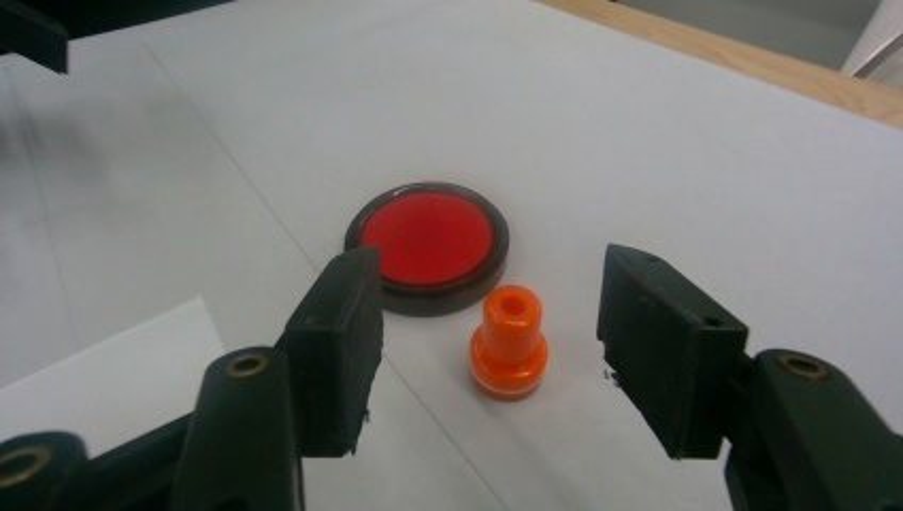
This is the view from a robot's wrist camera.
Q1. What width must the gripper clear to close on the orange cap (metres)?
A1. 0.024 m

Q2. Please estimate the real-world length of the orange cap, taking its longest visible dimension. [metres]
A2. 0.038 m

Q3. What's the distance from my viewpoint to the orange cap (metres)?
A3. 0.143 m

